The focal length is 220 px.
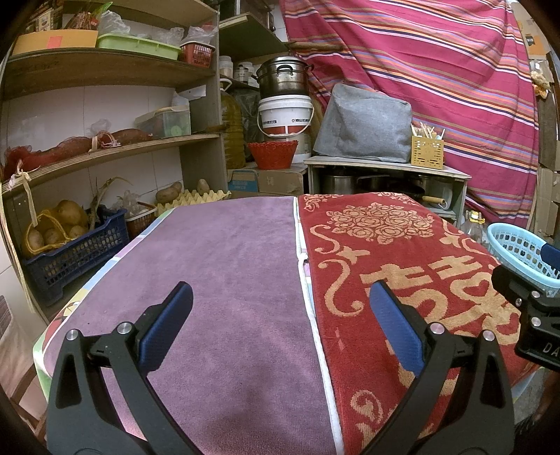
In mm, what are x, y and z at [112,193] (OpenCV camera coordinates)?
(-634, -111, 634)

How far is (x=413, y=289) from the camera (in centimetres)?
22.0

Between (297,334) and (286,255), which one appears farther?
(286,255)

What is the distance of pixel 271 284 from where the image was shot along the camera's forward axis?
26.4 centimetres

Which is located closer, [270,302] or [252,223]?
[270,302]

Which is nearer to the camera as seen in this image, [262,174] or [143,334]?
[143,334]

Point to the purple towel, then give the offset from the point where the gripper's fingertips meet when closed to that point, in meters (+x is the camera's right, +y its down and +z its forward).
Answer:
[224, 266], offset (-0.082, 0.029, 0.177)

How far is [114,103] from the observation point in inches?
21.73

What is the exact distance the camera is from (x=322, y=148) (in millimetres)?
1085

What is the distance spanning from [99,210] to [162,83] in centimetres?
60.1

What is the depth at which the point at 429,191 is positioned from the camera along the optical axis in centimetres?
88.7

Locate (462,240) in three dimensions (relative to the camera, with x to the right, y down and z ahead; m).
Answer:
(0.340, 0.032, 0.297)

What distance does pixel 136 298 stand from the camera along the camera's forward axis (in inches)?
9.14

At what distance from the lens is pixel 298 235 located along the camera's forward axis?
389mm

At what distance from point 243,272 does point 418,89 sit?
4.258ft

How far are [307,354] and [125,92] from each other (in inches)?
39.22

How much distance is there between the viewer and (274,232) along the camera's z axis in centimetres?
40.5

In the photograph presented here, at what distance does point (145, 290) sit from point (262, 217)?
292 millimetres
